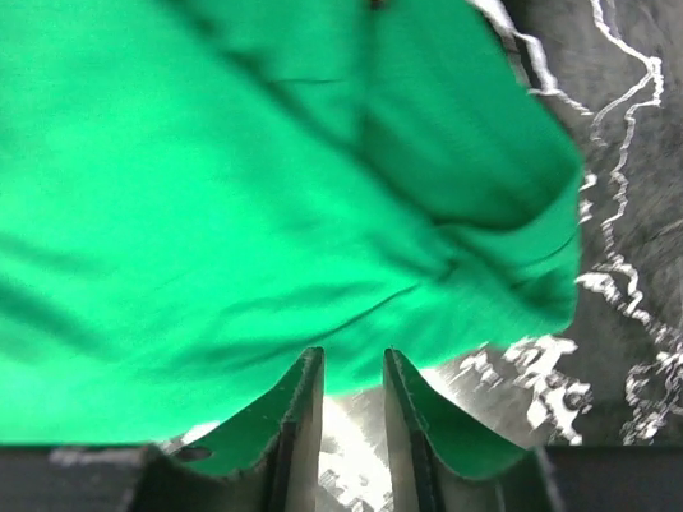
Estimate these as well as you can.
Distance, please: fingertips to the green cloth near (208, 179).
73 millimeters.
